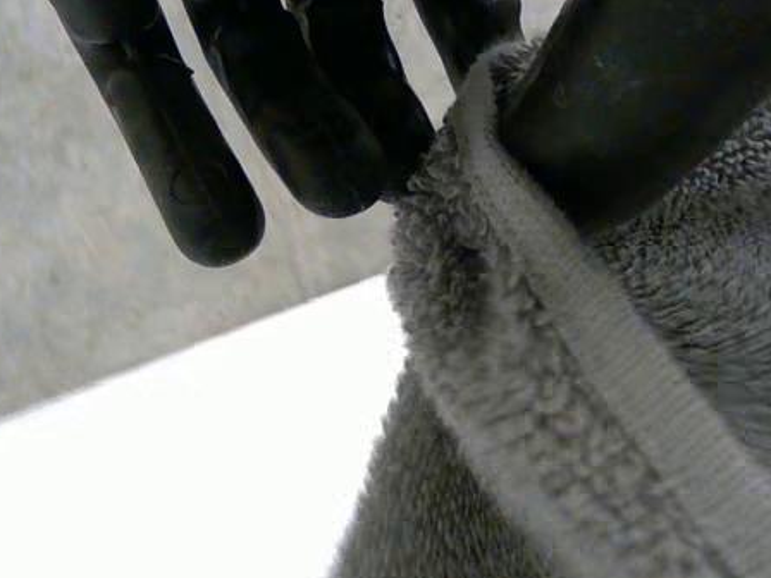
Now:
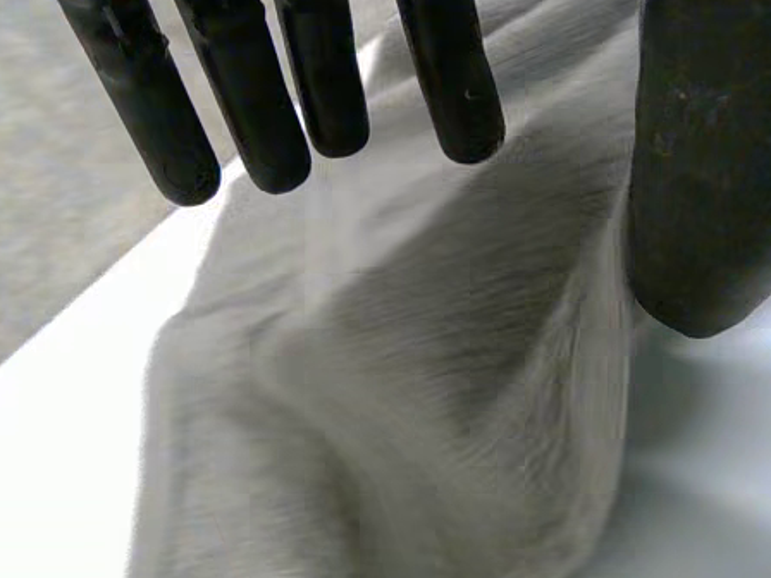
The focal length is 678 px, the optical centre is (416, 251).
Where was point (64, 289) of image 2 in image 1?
[100, 367]
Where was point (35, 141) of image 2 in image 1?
[137, 234]
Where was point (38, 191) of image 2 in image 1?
[120, 276]
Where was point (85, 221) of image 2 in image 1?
[146, 314]
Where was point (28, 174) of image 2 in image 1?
[118, 259]
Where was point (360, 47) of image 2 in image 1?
hidden
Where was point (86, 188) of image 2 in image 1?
[161, 287]
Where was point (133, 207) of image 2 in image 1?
[192, 316]
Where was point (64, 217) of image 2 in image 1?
[130, 305]
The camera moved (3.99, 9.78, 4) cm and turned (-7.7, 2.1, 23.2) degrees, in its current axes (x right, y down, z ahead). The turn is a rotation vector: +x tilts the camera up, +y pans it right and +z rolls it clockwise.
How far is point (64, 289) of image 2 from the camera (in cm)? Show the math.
In image 1: (100, 367)
Lens distortion: small
With the camera's turn undone = (100, 367) rotated by (7.7, -2.1, -23.2) degrees = (132, 397)
Shift in y = 397 − 289 = 108 px
Pixels from centre = 397 − 251 = 146 px
Depth = (focal length × move down − pixels from centre × move ahead) ÷ shift = (678 × 9.78 − 146 × 4) ÷ 108 = (6630.84 − 584) ÷ 108 = 6046.84 ÷ 108 = 56.0 cm
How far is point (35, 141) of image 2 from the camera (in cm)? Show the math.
In image 1: (137, 234)
Lens distortion: small
With the camera's turn undone = (137, 234) rotated by (7.7, -2.1, -23.2) degrees = (106, 263)
Shift in y = 263 − 141 = 122 px
Pixels from centre = 263 − 251 = 12 px
Depth = (focal length × move down − pixels from centre × move ahead) ÷ shift = (678 × 9.78 − 12 × 4) ÷ 122 = (6630.84 − 48) ÷ 122 = 6582.84 ÷ 122 = 54.0 cm
